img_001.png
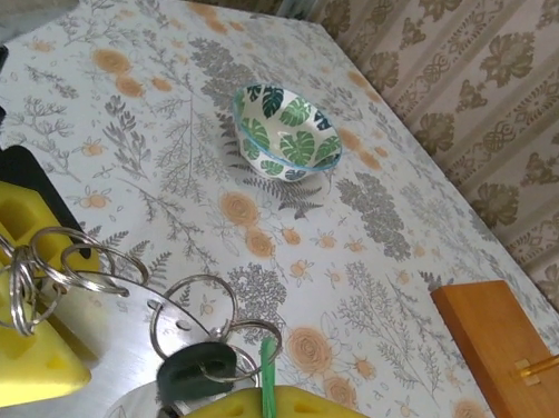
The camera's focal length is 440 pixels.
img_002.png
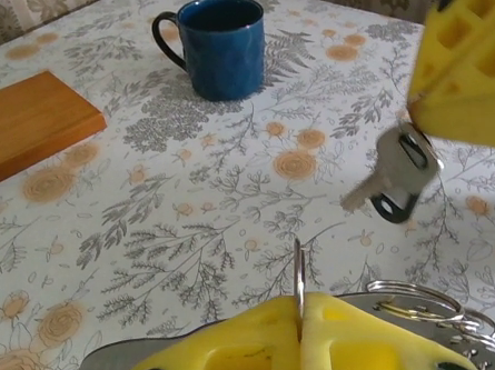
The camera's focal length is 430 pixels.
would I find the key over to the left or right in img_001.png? left
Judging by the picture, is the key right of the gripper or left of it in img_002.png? right
